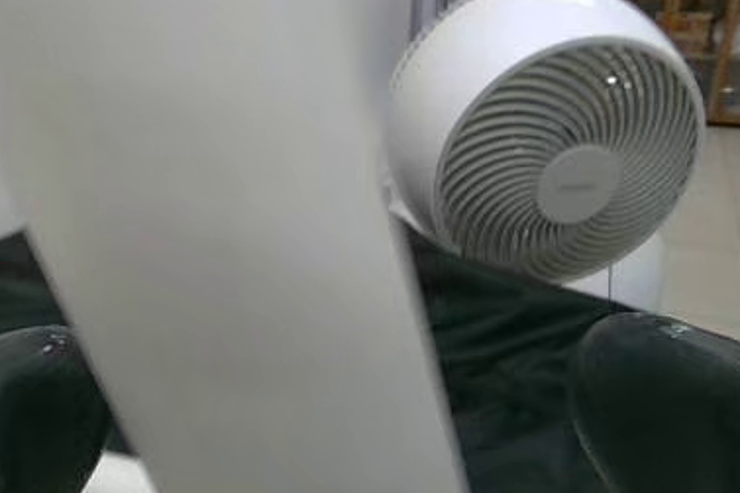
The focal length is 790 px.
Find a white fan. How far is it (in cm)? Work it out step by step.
Position in the image: (548, 138)
Endpoints: (392, 84), (693, 165)
Span in the image = √((693 - 392)² + (165 - 84)²) = 312 px
Actual span ≈ 27.2 cm
Distance from the camera = focal length × actual span / span in the image = 790 × 27.2 / 312 = 68.9 cm
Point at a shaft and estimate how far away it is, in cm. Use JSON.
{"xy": [226, 315], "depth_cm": 7.4}
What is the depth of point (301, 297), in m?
0.074
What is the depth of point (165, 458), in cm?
8.0
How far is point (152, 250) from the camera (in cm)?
7.2
